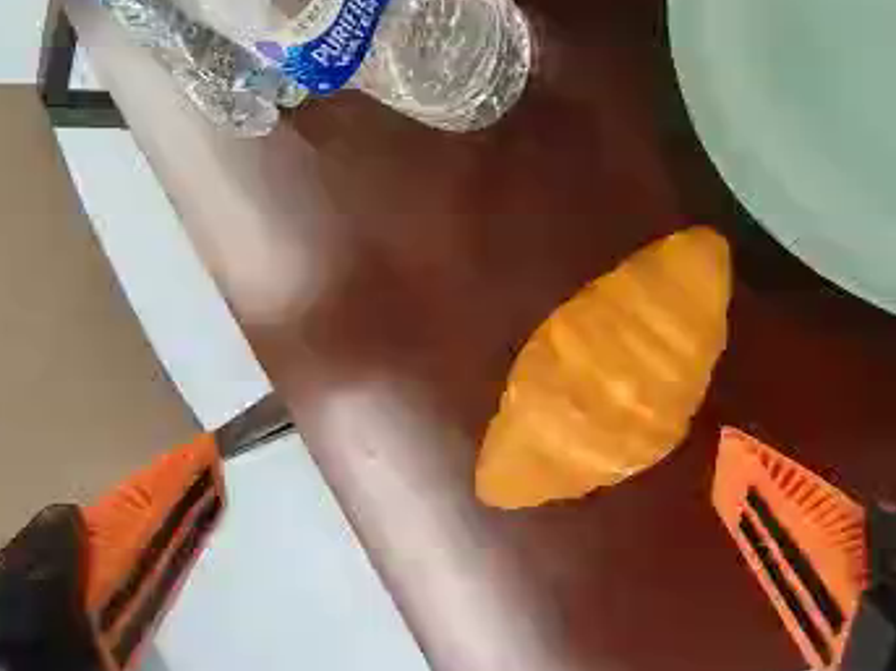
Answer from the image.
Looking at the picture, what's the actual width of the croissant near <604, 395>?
Looks like 7 cm.
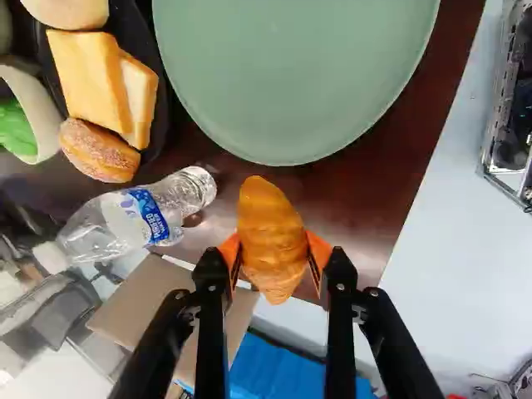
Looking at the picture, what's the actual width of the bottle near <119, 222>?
Looks like 6 cm.
